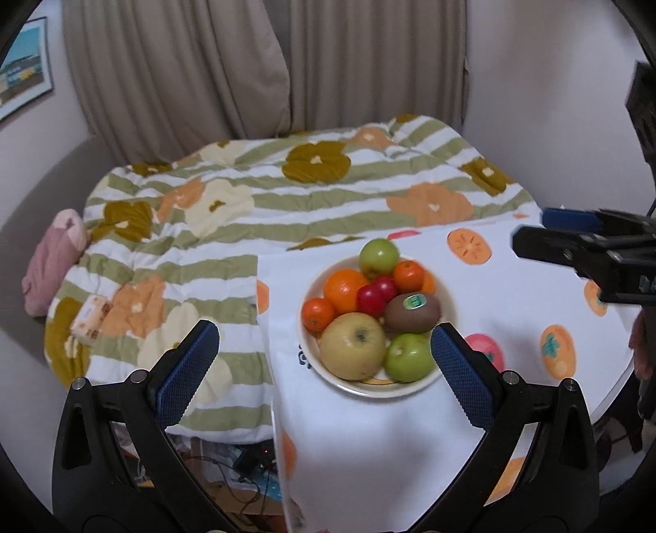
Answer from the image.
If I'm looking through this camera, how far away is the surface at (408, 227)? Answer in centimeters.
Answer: The depth is 67.3 cm.
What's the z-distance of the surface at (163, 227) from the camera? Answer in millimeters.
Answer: Close to 742 mm.
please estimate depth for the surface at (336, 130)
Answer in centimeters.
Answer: Depth: 119.9 cm.
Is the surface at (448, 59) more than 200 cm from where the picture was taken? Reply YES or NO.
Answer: NO
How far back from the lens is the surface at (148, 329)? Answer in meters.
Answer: 0.497 m.
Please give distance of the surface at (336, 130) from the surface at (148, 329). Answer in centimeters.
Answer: Roughly 119.1 cm in a straight line.
